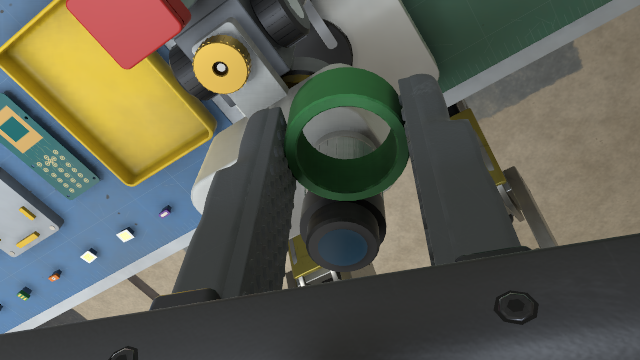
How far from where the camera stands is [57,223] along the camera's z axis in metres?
0.503

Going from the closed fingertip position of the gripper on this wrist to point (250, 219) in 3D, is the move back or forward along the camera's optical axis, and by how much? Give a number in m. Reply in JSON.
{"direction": "back", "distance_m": 0.044}

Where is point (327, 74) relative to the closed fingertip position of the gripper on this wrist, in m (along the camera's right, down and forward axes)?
(-0.006, -0.012, -0.010)

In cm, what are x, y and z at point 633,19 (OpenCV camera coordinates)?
(71.6, -36.6, 114.9)

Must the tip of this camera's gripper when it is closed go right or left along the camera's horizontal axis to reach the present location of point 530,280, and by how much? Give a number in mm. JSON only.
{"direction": "right", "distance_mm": 17}

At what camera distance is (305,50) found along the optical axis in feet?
1.220

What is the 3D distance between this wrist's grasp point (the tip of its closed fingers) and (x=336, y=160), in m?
0.015

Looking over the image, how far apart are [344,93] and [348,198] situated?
0.034m

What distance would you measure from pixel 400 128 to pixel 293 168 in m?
0.032

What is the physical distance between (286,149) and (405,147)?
0.107 feet

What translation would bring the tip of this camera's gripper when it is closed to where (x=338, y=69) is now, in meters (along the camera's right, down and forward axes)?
(-0.002, -0.014, -0.009)

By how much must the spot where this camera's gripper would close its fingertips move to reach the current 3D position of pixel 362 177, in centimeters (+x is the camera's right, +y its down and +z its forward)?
(0.5, 1.7, 0.0)

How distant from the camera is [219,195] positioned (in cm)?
11.7

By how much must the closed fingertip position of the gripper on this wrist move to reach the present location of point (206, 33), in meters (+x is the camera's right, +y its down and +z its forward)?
(-0.064, -0.054, 0.096)

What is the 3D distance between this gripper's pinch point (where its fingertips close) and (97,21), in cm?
10.5

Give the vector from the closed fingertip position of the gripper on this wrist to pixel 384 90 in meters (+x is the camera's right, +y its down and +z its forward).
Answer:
(0.010, -0.007, -0.013)

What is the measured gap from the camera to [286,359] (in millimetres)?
60

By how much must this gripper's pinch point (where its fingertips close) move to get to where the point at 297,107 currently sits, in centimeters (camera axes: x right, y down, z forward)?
(-1.4, -0.2, -1.4)

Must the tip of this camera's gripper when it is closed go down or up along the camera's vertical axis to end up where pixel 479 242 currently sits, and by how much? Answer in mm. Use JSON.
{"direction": "down", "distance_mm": 28}

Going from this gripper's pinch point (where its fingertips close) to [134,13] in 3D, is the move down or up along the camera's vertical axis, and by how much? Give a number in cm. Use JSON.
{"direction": "up", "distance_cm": 4.3}
